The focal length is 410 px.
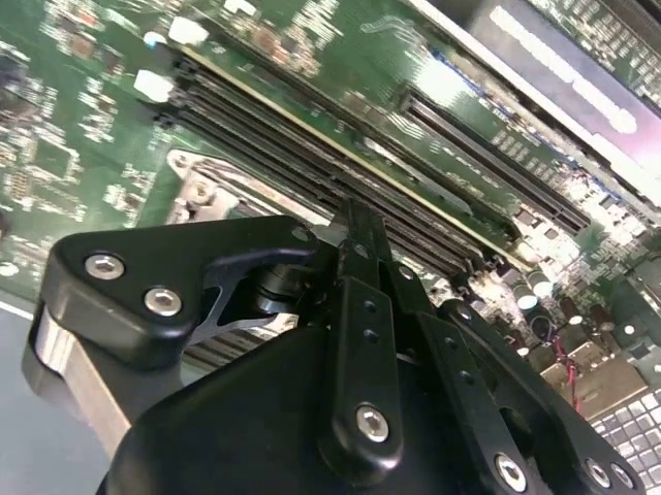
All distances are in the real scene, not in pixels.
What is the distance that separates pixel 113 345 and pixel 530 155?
15.2cm

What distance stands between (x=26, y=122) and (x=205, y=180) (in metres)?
0.07

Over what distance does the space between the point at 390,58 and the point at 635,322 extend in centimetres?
16.0

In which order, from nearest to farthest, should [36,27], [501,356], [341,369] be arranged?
1. [341,369]
2. [501,356]
3. [36,27]

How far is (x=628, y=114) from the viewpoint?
0.254 ft

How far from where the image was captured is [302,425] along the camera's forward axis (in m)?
0.07

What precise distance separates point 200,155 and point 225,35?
0.05m

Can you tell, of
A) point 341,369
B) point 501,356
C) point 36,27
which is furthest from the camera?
point 36,27

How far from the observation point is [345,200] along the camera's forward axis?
15.4 cm

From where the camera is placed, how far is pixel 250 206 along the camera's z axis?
0.551ft

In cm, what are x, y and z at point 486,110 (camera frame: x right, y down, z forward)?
(5.7, -4.9, 14.7)

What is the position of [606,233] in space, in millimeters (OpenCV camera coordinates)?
(119, -5, 173)

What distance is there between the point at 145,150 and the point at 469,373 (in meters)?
0.14

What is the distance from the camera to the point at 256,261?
0.10 metres

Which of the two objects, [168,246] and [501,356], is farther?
[501,356]

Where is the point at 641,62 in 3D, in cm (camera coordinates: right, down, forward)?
(10.5, -6.2, 13.6)

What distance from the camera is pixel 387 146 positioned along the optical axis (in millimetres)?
155

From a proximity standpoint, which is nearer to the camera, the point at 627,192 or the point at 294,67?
the point at 627,192

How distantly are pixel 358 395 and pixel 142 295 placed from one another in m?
0.04

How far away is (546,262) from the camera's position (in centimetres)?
18.2

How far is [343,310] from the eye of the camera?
87mm

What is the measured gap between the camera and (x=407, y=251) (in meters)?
0.18

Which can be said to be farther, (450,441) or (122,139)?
(122,139)
